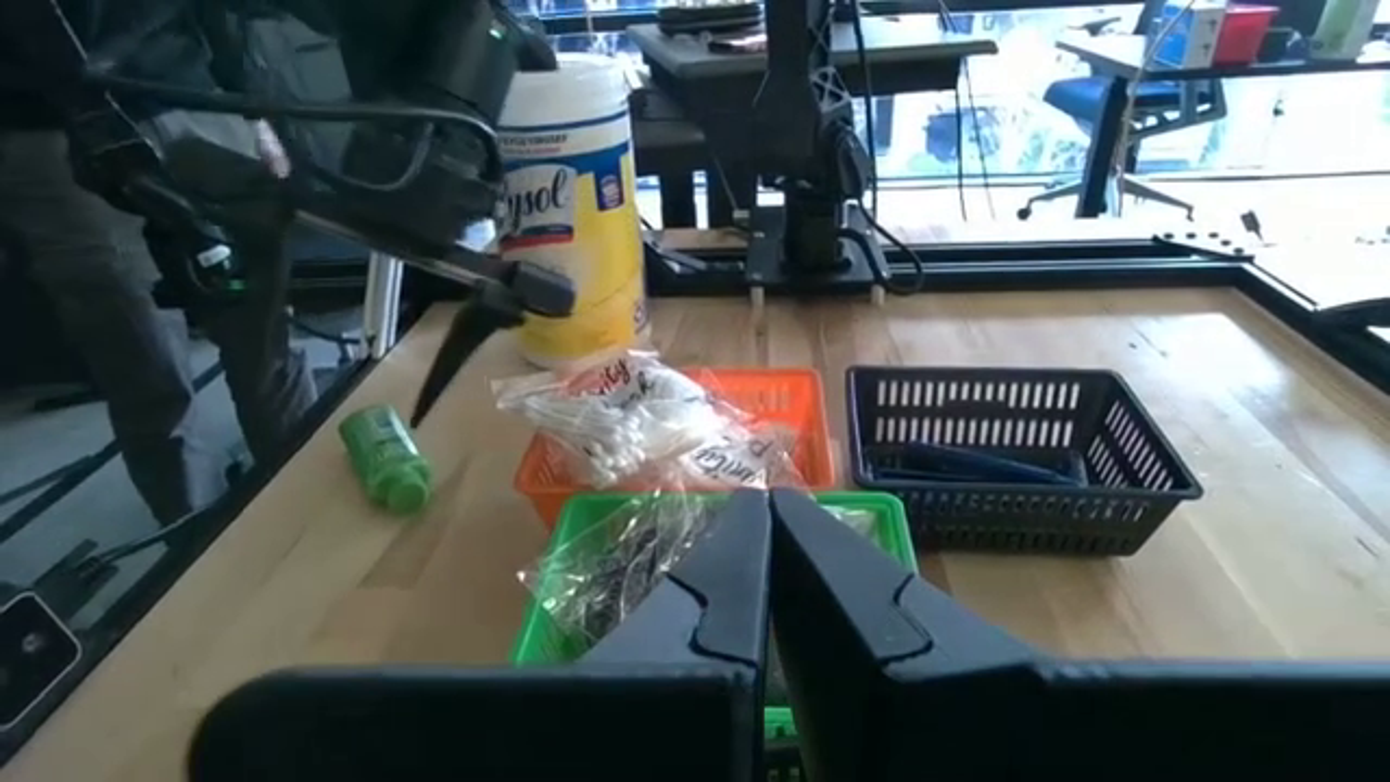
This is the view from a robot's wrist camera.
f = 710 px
Q: How long is the black basket at pixel (1058, 420) in actual size? Report lengths in cm.
A: 16.6 centimeters
Q: Kindly provide the distance between the black basket at pixel (1058, 420) and the small green bottle at pixel (387, 463). Report lengths in cm.
A: 39.7 centimeters
Q: i need the depth for the small green bottle at pixel (387, 463)
Report lengths in cm.
A: 41.2 centimeters
